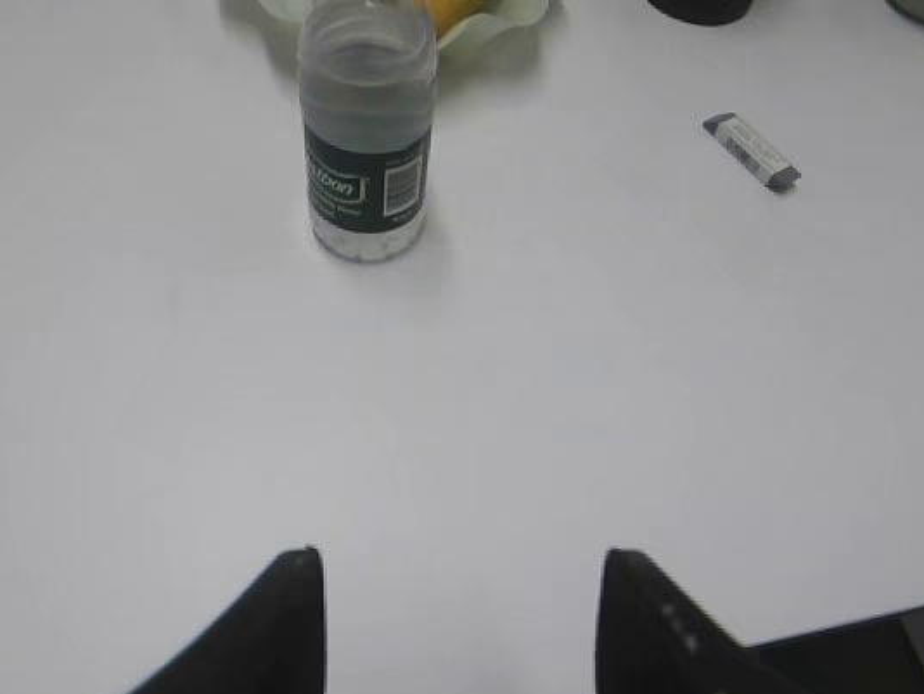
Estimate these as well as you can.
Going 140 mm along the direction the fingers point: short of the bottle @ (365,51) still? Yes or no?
Yes.
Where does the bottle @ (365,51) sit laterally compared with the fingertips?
1.3 in to the left.
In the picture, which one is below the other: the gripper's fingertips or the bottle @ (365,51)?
The gripper's fingertips.
